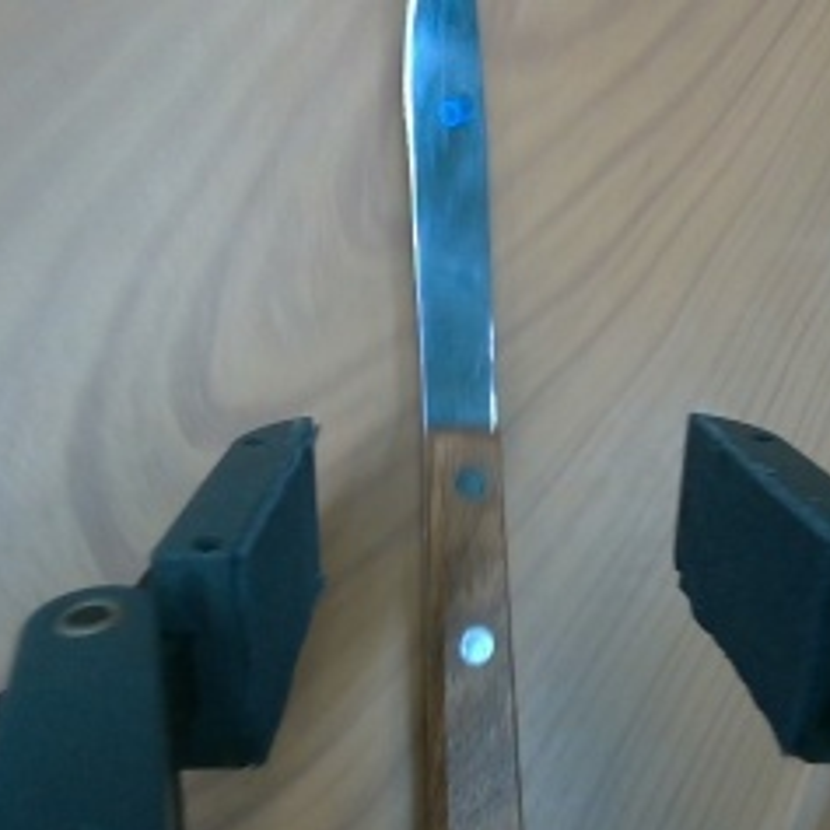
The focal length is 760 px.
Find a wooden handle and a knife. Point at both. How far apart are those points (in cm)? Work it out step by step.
Wooden handle: pixel (481, 807), depth ≈ 11.7 cm
Knife: pixel (471, 751), depth ≈ 12.3 cm
Gap in the image plane ≈ 0.6 cm
Depth gap = 12.3 - 11.7 = 0.6 cm
Straight-line distance = √(gap in the image plane² + depth gap²) = √(0.6² + 0.6²) = 0.8 cm
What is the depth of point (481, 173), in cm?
14.3
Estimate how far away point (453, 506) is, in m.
0.133
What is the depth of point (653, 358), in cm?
15.3
